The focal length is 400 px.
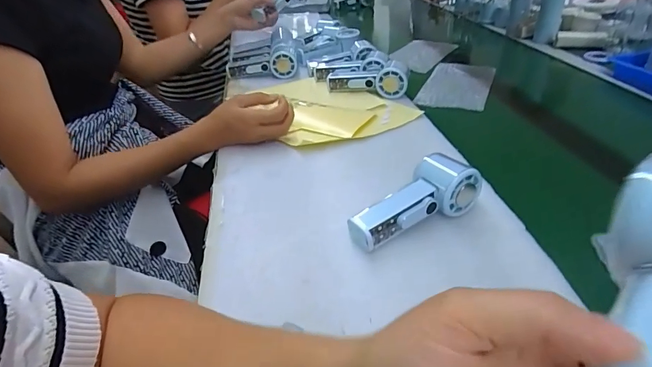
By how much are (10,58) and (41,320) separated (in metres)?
0.399

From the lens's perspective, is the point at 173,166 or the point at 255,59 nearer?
the point at 173,166

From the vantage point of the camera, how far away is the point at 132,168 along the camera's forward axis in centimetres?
60.1

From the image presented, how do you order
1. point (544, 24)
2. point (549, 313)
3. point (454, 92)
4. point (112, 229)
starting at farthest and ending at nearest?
1. point (544, 24)
2. point (454, 92)
3. point (112, 229)
4. point (549, 313)

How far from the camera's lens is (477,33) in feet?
4.604

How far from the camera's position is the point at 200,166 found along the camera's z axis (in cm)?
87.7

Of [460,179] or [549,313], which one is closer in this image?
[549,313]

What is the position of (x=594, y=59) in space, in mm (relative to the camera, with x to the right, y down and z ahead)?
(621, -286, 928)

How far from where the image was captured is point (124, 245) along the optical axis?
61.2 centimetres

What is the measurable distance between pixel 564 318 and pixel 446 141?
0.488m

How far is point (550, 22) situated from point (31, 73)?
110.7 cm

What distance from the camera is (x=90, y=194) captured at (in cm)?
58.8

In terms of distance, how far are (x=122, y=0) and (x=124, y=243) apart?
2.540ft

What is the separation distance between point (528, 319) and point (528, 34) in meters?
1.186

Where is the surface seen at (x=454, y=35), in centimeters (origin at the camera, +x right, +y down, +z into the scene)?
(48.6, -55.9, 151.5)

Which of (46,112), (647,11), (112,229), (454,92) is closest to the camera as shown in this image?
(46,112)

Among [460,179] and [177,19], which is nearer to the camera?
[460,179]

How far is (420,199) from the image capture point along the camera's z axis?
43.6 cm

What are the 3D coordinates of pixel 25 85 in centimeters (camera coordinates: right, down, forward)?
(-37.2, -12.1, 49.7)

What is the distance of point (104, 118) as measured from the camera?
64.7 centimetres

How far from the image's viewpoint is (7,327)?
0.648 feet

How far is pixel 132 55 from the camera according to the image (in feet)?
2.983

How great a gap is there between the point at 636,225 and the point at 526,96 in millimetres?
1200
